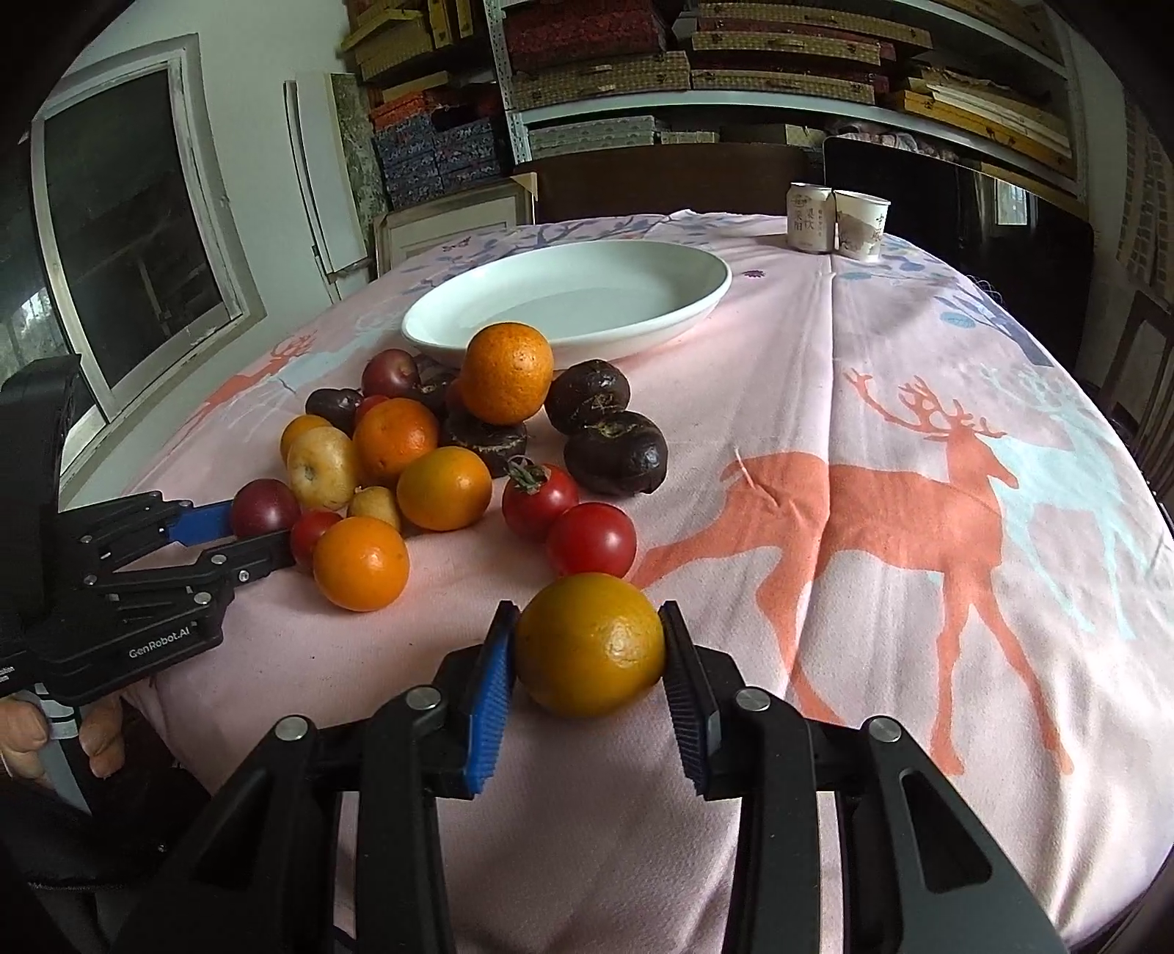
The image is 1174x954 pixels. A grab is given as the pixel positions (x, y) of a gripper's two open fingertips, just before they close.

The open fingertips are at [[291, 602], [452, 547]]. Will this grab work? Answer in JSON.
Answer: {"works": true}

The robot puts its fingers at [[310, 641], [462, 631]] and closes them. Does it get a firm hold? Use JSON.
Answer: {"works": false, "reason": "misses"}

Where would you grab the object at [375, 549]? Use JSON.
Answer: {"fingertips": [[306, 586], [437, 561]]}

